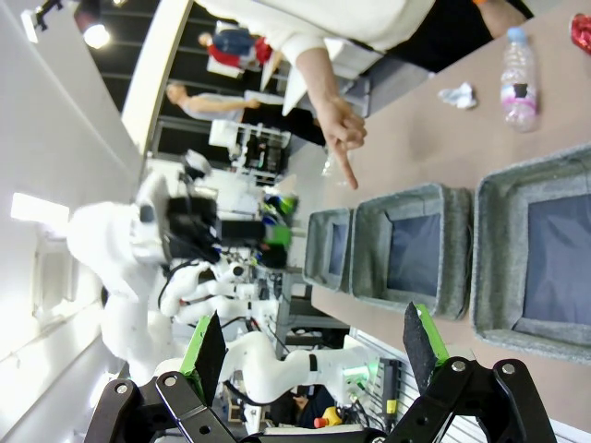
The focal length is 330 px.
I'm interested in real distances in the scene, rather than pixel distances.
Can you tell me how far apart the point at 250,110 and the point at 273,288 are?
5.530 ft

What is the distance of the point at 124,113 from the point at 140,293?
5.593 meters

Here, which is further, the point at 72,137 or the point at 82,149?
the point at 82,149

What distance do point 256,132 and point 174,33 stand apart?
8.796 ft

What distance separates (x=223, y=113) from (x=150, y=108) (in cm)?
295.3

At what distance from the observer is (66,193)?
2.609 metres

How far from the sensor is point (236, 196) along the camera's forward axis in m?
5.439

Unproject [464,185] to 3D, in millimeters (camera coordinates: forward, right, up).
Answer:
(549, 303, 76)

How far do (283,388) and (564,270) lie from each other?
2.617 feet

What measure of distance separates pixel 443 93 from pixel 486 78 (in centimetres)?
8.9

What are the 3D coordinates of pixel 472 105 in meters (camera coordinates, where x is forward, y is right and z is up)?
(0.522, 0.318, 0.219)

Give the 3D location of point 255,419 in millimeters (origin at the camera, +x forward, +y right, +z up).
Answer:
(1948, -254, -1243)

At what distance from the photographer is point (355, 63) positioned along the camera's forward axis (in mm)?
2661

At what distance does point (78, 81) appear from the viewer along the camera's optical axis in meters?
2.338

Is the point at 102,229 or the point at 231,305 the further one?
the point at 231,305

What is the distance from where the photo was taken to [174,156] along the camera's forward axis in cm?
541.7

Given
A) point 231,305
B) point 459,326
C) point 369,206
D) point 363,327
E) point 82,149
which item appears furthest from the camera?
point 82,149

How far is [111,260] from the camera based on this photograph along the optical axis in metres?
0.445

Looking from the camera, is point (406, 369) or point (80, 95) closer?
point (406, 369)

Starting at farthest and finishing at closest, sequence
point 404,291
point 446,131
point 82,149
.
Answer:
point 82,149 > point 404,291 > point 446,131

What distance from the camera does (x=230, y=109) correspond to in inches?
114.69

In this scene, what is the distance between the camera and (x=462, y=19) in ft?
1.902

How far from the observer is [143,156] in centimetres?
527.1
